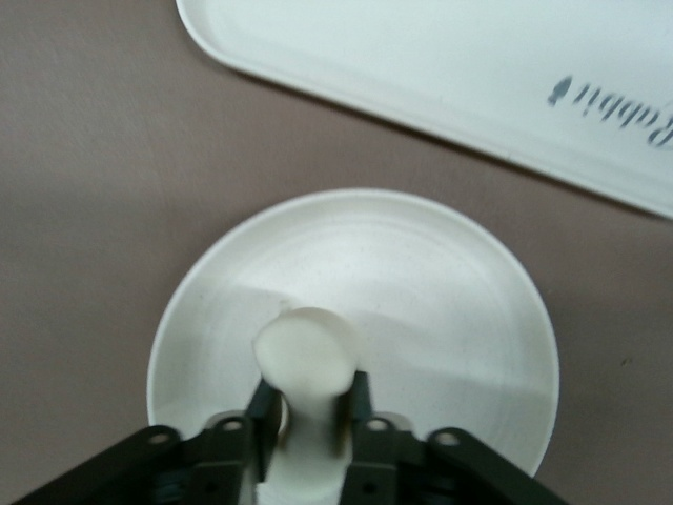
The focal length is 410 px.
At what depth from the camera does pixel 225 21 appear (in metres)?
0.19

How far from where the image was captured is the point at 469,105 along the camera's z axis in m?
0.20

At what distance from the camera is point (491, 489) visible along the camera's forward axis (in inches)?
3.57

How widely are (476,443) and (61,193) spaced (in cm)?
20.9

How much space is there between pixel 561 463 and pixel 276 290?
0.19 m

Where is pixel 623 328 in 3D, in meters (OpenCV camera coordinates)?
(0.156, 0.040, 0.223)

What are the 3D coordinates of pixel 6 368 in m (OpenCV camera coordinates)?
(-0.167, 0.056, 0.203)

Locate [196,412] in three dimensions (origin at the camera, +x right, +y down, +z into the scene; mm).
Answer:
(-71, 77, 201)

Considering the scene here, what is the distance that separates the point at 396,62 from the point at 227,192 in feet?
0.34

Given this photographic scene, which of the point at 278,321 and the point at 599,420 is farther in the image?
the point at 599,420

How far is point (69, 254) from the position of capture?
0.20 meters

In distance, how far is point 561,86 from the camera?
0.658ft

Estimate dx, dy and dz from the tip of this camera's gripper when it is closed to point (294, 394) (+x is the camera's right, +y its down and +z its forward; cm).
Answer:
(-0.5, -1.4, -2.2)

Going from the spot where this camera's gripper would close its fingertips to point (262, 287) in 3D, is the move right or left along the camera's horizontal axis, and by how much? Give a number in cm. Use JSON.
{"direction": "left", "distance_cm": 2.7}

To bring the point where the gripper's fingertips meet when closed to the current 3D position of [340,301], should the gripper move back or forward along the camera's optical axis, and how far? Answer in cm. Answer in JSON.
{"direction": "forward", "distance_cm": 3.8}

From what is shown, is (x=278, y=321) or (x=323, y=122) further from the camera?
(x=323, y=122)

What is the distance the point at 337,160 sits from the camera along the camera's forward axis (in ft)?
0.67

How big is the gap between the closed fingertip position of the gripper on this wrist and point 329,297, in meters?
0.06

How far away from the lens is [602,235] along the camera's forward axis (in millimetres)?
216

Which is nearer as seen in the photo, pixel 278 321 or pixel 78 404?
pixel 278 321

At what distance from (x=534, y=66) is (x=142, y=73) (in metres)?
0.19

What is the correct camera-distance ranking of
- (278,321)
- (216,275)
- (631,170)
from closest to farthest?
(278,321) < (216,275) < (631,170)

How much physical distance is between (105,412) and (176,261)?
89mm

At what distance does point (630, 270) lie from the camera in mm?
219

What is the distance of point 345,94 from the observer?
7.67 inches

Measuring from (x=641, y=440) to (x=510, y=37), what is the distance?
233 mm

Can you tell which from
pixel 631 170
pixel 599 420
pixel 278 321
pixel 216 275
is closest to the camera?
pixel 278 321
